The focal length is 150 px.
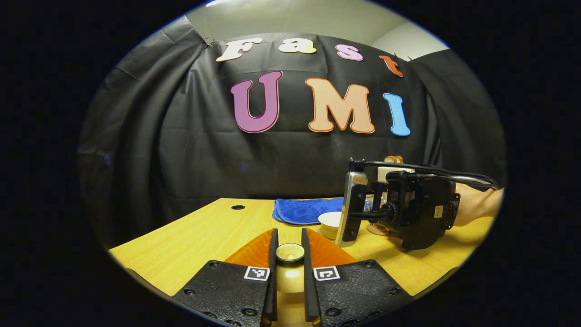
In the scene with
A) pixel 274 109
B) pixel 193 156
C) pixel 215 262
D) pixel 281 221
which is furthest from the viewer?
pixel 193 156

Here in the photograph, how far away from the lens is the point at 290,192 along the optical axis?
64.5cm

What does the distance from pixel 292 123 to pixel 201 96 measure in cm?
52.6

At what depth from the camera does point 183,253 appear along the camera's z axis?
0.166m

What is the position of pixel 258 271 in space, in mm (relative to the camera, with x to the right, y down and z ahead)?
(-19, 72, 65)

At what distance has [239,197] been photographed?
0.641 metres

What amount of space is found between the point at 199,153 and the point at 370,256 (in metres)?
0.764

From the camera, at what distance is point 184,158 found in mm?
565

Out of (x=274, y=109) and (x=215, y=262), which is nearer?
(x=215, y=262)

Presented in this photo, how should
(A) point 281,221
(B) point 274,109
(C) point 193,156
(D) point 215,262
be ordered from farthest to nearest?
(C) point 193,156
(B) point 274,109
(A) point 281,221
(D) point 215,262

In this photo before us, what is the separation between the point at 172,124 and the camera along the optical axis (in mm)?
521

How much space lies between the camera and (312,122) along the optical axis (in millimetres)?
607

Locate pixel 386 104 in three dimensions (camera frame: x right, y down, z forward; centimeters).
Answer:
(54.4, -40.1, 61.2)

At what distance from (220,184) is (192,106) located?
48.4cm

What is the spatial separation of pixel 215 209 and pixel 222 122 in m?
0.443

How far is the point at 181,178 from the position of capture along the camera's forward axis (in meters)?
0.557

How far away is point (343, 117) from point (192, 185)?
809 mm

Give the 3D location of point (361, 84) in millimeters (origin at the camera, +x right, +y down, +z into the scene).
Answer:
(397, -523, 607)

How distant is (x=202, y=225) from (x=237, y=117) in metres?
0.529

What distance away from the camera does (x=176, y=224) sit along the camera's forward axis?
0.926ft

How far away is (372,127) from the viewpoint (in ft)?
2.013

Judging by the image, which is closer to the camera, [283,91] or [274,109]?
[274,109]

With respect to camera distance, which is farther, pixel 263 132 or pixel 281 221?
pixel 263 132
